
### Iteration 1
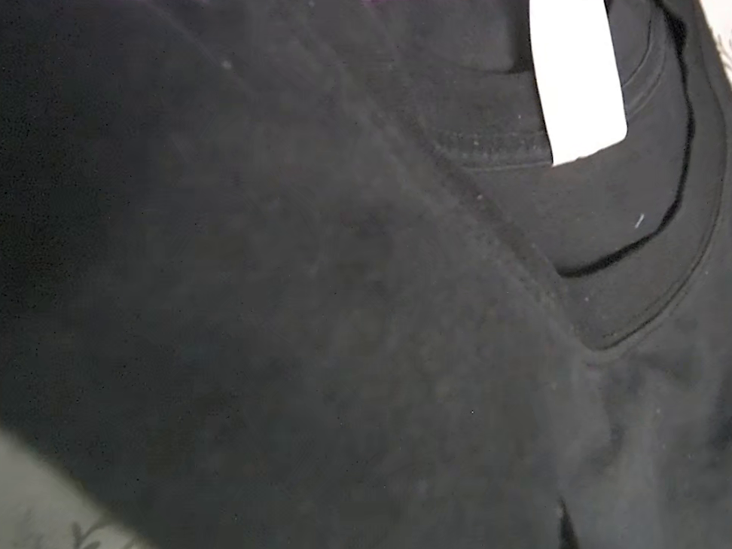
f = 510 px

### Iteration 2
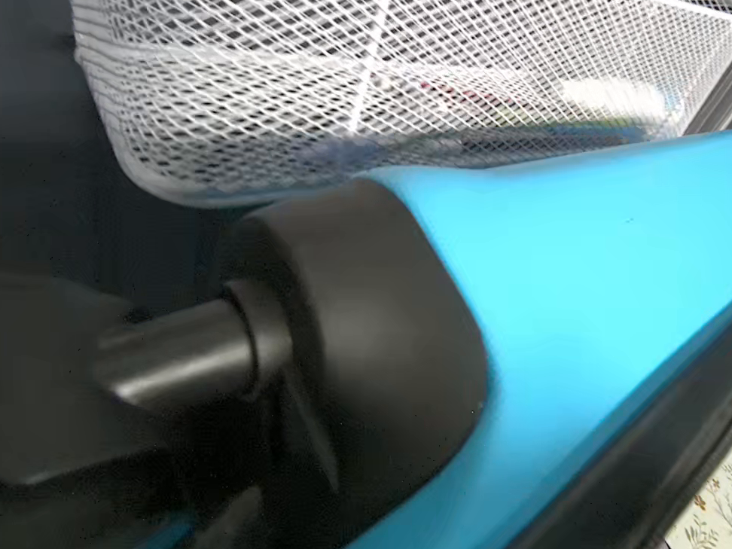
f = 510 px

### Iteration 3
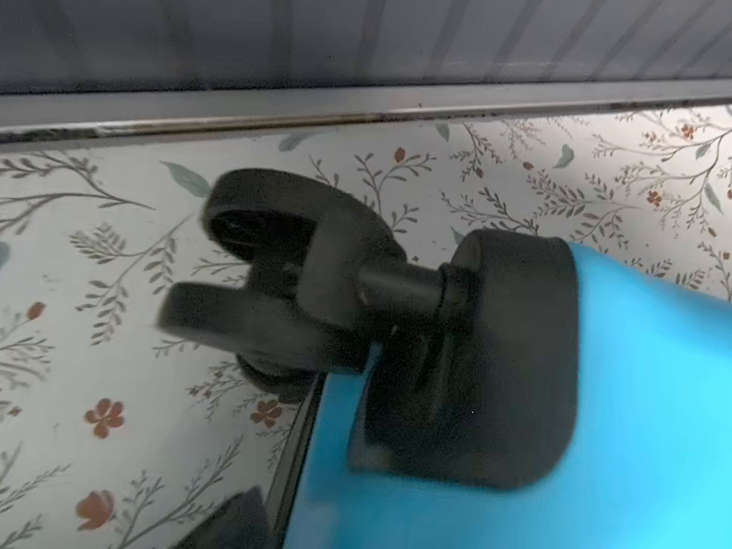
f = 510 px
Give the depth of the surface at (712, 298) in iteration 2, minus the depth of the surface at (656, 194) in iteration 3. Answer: -0.272 m
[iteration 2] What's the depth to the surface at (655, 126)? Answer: 0.322 m

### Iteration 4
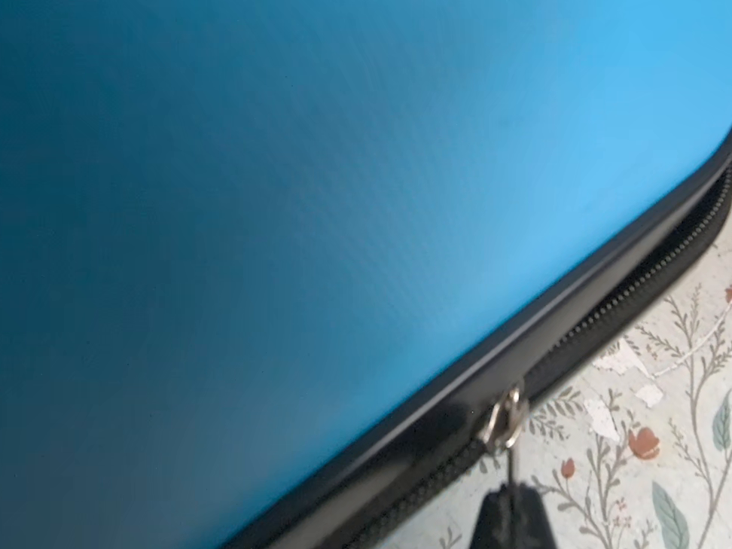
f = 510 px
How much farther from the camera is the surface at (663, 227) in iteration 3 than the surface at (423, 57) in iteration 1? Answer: 0.231 m

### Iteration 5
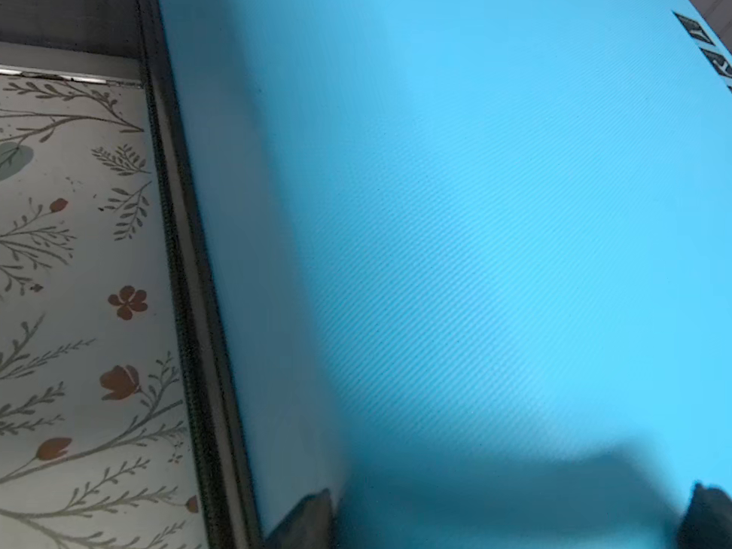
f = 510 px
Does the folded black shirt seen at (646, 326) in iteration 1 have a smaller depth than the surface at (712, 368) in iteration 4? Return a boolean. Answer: true
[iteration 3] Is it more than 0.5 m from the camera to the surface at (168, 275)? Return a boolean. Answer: false
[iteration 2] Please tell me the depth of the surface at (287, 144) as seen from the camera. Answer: 0.189 m
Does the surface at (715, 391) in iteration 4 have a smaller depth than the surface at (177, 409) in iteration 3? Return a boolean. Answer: true
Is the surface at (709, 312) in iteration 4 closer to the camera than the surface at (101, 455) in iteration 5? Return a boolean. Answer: true
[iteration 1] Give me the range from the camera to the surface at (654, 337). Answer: 0.160 m
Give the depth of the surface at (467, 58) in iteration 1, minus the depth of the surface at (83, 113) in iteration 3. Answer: -0.197 m
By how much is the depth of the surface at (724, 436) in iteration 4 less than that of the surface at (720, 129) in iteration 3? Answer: 0.251 m
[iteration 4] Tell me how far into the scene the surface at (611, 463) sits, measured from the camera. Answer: 0.185 m
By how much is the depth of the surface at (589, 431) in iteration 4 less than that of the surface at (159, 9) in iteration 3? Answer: 0.125 m
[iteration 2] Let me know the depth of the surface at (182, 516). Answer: 0.114 m
